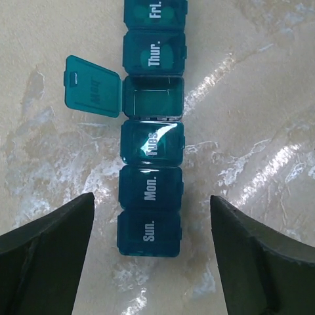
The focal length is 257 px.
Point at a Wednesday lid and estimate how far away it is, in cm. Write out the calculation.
Position in the image: (92, 86)
Opposite edges: (88, 111), (97, 65)
Apparent size = sqrt((97 - 88)^2 + (111 - 65)^2) = 47 px
Actual size ≈ 2.8 cm
Distance from the camera = focal length * actual size / apparent size = 257 * 2.8 / 47 = 15.3 cm
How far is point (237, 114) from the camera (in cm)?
18.2
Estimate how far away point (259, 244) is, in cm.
8.0
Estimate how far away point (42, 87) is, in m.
0.187
